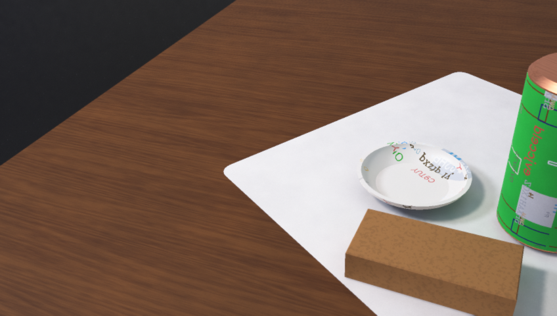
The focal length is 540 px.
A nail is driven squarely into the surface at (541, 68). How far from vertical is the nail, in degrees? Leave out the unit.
1

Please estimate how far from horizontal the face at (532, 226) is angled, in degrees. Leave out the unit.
90

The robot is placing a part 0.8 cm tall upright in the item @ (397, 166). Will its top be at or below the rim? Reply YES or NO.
YES.

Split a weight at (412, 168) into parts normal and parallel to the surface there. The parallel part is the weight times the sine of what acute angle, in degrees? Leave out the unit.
0

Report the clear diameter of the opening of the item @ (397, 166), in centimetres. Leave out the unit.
8.2

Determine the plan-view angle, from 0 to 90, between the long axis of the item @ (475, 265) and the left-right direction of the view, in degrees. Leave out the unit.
25

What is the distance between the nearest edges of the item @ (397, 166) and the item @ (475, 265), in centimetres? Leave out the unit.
2.2

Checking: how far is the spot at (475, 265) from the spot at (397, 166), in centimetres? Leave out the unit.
14.1

